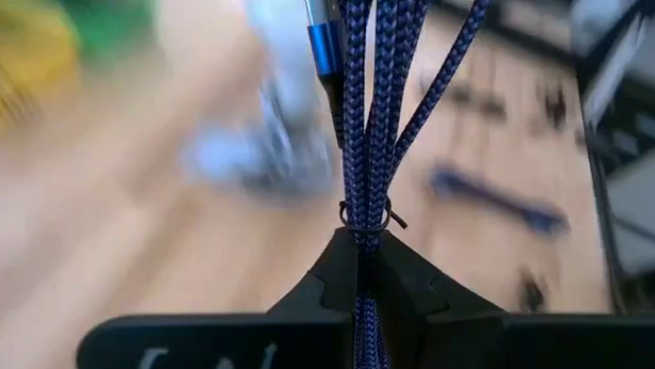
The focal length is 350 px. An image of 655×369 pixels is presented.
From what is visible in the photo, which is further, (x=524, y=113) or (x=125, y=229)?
(x=524, y=113)

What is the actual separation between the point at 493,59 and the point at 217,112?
1.535 ft

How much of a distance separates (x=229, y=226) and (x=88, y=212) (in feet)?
0.356

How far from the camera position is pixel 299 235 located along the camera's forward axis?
30.6 cm

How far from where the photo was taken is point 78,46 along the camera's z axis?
0.352 metres

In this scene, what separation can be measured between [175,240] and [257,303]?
83 millimetres

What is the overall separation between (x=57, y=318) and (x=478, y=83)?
0.557 metres

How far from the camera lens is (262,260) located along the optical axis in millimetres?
286

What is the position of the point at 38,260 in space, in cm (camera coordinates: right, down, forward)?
(-20.4, 5.4, 24.6)

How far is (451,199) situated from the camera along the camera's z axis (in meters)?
0.375

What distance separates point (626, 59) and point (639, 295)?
45.1 centimetres

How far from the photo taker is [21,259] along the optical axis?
0.244 meters

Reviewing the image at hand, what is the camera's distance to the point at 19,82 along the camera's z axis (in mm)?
311

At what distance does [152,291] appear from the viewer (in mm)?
252

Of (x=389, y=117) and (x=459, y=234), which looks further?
(x=459, y=234)

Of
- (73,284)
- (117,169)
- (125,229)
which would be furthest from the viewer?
(117,169)

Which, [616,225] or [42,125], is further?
[616,225]

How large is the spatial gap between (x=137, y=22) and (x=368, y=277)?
1.473 feet

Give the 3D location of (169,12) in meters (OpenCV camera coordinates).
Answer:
(-0.198, -0.216, 0.436)

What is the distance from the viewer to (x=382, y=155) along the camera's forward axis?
0.086 meters

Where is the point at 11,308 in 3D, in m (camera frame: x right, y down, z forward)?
(-0.206, 0.081, 0.227)

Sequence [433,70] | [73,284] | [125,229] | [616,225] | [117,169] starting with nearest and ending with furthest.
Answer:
1. [73,284]
2. [125,229]
3. [117,169]
4. [616,225]
5. [433,70]

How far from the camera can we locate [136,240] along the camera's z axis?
27.0 centimetres
